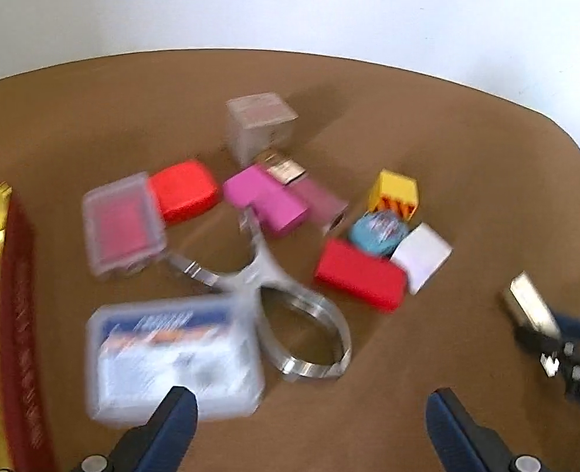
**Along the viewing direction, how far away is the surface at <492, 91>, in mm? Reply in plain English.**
509 mm or so.

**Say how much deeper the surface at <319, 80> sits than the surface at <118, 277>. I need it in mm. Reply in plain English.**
About 186 mm further away.

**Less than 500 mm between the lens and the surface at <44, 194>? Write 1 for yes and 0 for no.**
1

